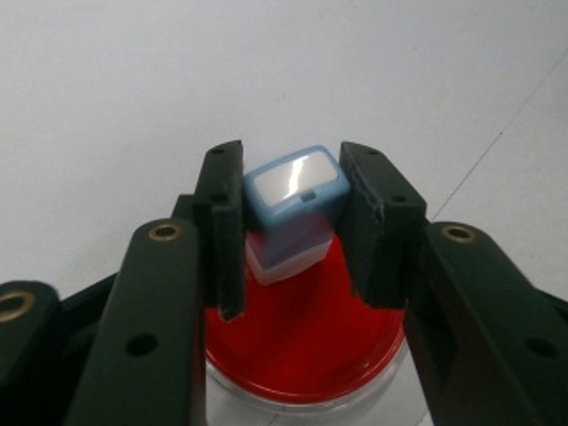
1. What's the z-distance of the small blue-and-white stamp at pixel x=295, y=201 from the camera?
0.088 m
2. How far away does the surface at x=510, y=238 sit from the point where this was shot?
0.155 m
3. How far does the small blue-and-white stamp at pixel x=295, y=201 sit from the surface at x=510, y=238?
0.110 m
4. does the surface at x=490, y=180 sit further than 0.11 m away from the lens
yes
